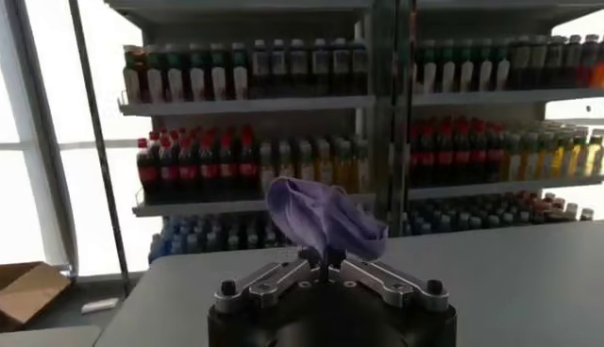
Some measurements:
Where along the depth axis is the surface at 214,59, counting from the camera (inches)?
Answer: Looks like 42.1 in.
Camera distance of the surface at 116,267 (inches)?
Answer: Approximately 71.3 in.
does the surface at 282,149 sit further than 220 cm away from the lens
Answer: Nope.
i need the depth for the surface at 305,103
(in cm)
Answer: Somewhere near 109.7 cm.
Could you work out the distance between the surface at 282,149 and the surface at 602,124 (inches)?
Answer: 55.7 in or so.
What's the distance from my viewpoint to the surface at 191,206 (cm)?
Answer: Its depth is about 112.3 cm.
